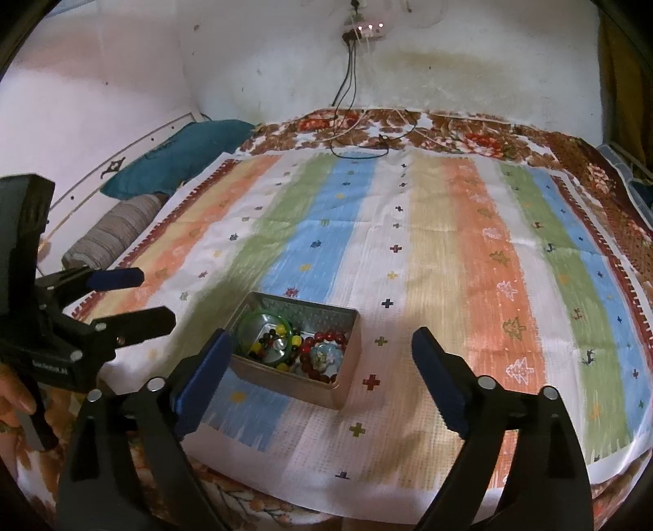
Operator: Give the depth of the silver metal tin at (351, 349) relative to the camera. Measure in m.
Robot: Approx. 0.242 m
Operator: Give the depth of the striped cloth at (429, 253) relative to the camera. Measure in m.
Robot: Approx. 0.387 m
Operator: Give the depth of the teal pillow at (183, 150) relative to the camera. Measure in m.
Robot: Approx. 0.803 m
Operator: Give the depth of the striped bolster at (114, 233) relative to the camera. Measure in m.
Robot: Approx. 0.556 m
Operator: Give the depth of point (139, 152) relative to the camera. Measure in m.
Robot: Approx. 0.822 m
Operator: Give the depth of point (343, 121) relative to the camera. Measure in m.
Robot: Approx. 0.926 m
